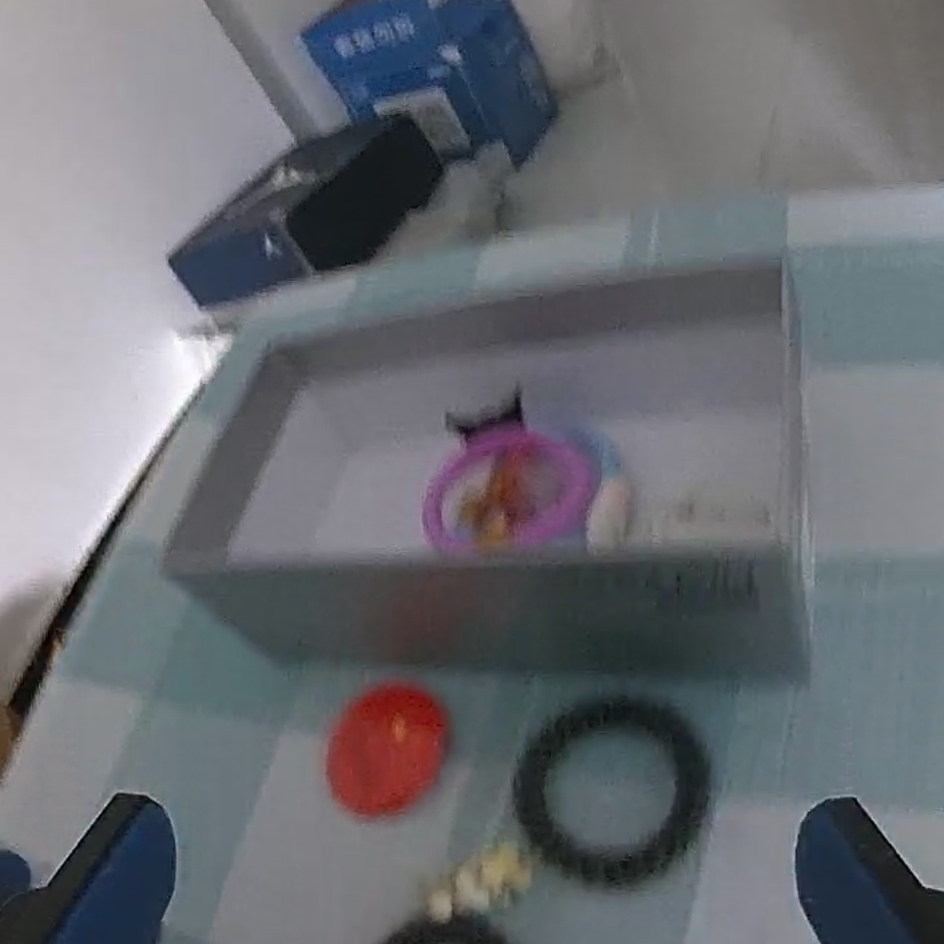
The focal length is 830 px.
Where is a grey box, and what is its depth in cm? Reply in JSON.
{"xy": [560, 607], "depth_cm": 19.6}
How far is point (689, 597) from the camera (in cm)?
17.8
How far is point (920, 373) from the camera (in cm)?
23.8
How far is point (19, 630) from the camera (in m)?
0.96
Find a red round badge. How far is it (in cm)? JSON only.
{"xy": [389, 734], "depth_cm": 23.9}
